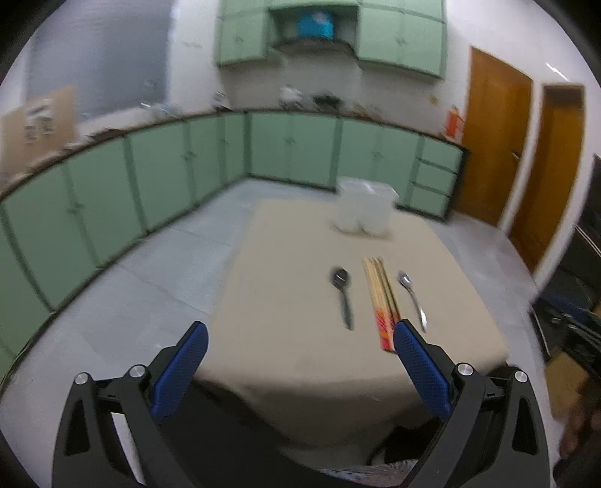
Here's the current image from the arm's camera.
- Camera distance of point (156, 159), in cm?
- From the viewpoint of this photo, point (156, 159) is 121.8 cm away.
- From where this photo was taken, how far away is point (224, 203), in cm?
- In this image, the depth of point (224, 203) is roughly 186.7 cm.
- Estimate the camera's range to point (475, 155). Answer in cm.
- Point (475, 155) appears at a camera distance of 180.4 cm.
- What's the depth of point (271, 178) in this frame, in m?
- The distance from the camera to point (271, 178) is 2.338 m.
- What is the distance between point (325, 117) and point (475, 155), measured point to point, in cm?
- The segment joining point (325, 117) and point (475, 155) has a length of 170.1 cm.
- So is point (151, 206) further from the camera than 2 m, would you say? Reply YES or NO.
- NO
